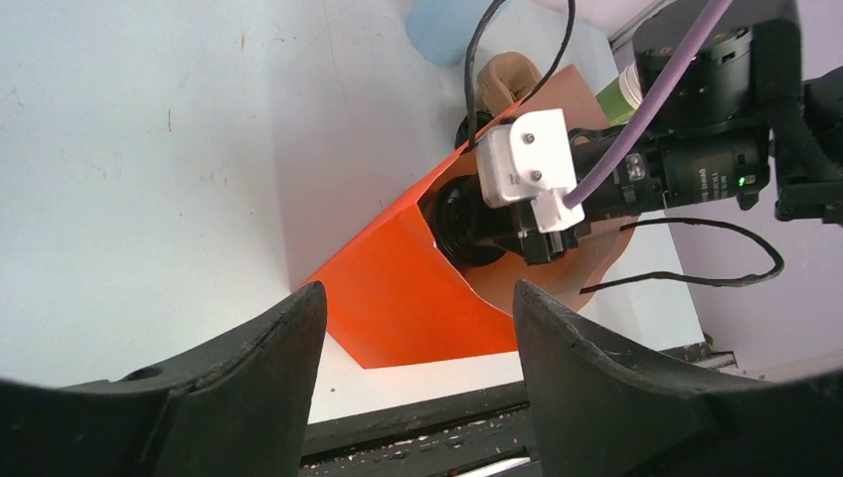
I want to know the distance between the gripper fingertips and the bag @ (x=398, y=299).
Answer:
145 mm.
